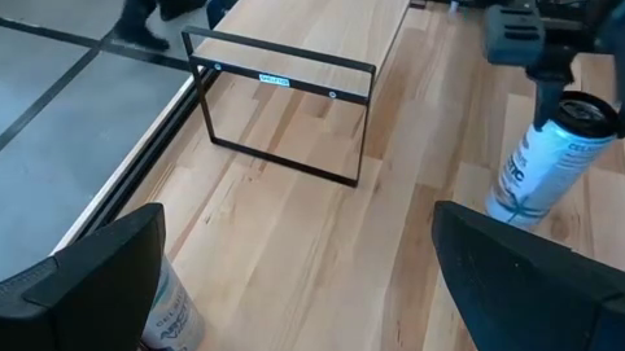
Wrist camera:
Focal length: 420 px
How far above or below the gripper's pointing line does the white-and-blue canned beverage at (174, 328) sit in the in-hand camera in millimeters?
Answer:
Down: 203 mm
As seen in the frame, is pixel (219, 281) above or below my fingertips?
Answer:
Below
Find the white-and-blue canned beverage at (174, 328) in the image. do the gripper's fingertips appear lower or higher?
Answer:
Higher
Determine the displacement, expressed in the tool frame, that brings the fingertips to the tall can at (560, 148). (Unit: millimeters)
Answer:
Right: 237 mm, down: 60 mm, forward: 230 mm
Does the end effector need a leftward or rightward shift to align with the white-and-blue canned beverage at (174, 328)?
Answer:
Left
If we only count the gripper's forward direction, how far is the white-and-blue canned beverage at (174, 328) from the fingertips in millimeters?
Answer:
181 mm
